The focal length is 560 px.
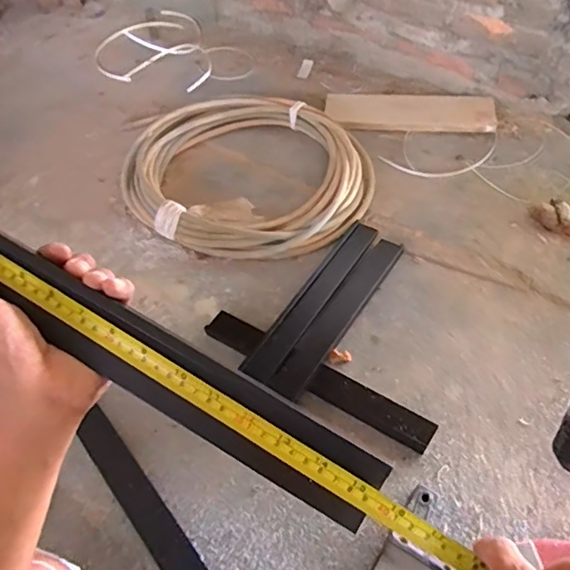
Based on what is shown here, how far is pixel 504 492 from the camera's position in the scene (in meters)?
0.692

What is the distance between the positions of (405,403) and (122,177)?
2.240 ft

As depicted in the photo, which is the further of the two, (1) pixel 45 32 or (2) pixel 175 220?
(1) pixel 45 32

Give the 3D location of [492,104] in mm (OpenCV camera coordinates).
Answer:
(426, -370, 1135)

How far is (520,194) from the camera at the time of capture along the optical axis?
3.325ft

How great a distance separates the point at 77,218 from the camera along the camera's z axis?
1054mm

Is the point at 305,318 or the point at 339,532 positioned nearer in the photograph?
the point at 339,532

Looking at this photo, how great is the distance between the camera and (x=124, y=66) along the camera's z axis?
1.308 metres

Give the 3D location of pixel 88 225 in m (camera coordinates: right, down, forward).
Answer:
(-0.358, -0.108, 1.041)

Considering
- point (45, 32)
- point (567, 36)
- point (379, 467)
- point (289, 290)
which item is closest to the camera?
point (379, 467)

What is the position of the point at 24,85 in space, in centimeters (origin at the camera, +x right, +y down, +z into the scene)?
(-58.8, -45.1, 130.6)

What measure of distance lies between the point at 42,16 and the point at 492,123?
115.2 centimetres

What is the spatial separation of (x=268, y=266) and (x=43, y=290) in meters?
0.578

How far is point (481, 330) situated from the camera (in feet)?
2.747

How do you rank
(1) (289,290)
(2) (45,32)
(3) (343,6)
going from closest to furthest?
(1) (289,290), (3) (343,6), (2) (45,32)

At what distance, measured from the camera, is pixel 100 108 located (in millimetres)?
1228

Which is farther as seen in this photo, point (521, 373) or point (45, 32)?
point (45, 32)

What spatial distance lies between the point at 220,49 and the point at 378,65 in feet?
1.203

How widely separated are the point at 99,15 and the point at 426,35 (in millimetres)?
816

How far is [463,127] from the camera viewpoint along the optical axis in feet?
3.689

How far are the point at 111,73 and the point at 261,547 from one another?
3.529 ft

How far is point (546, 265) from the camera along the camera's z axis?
90.3cm

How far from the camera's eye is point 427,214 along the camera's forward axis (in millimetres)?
1005
